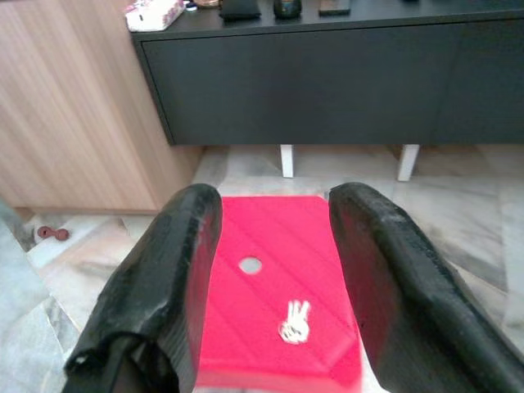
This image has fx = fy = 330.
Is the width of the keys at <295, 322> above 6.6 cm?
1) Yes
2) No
2
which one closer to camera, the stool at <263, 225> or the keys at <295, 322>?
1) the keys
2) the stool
1
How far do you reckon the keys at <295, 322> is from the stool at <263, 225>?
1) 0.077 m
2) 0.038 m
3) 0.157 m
3
